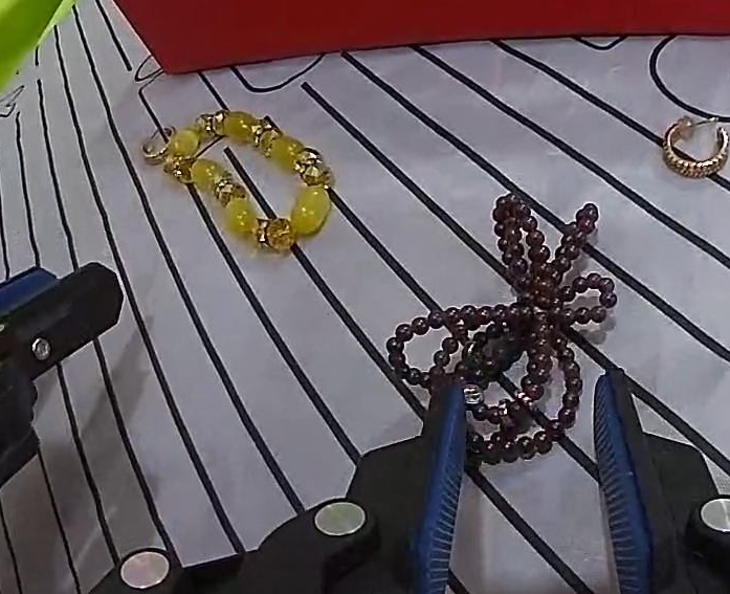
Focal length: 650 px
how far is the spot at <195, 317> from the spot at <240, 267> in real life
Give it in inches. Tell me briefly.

approx 0.8 inches

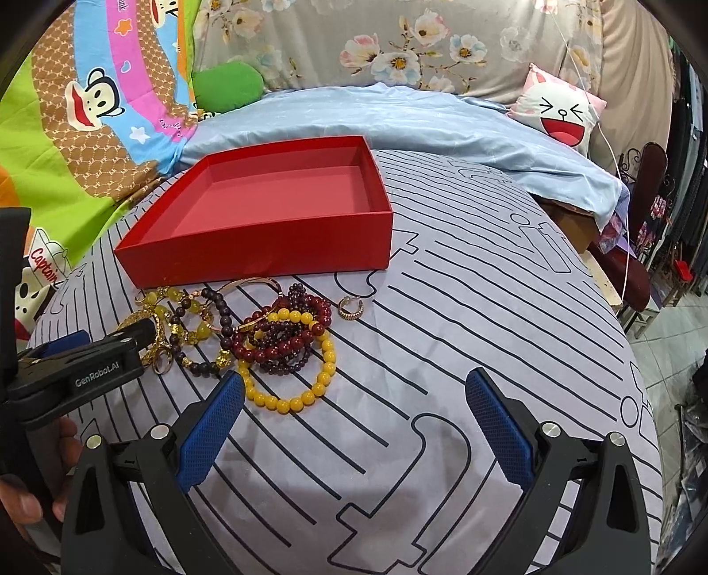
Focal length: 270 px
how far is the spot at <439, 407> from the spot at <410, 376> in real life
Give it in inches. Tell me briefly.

approx 1.0 inches

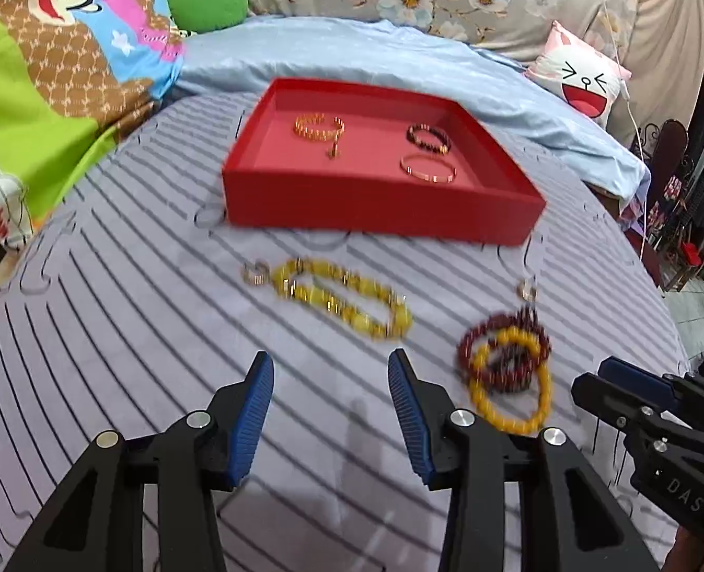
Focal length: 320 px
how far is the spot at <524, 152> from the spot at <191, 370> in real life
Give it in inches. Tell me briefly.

approx 19.7 inches

